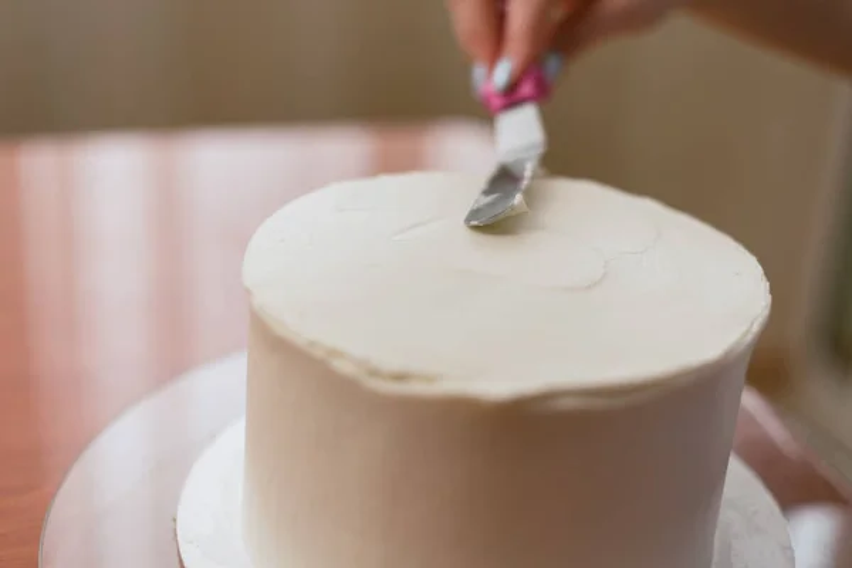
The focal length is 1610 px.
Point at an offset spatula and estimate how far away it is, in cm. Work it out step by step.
Pixel: (513, 148)
Edges: (493, 222), (533, 67)
Apparent span = √((533 - 493)² + (222 - 67)²) = 160 px
Real span ≈ 5.5 cm
Distance from the camera = focal length · real span / apparent span = 1610 · 5.5 / 160 = 55.3 cm
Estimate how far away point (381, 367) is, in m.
0.437
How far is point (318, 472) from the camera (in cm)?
45.9
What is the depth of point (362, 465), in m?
0.450
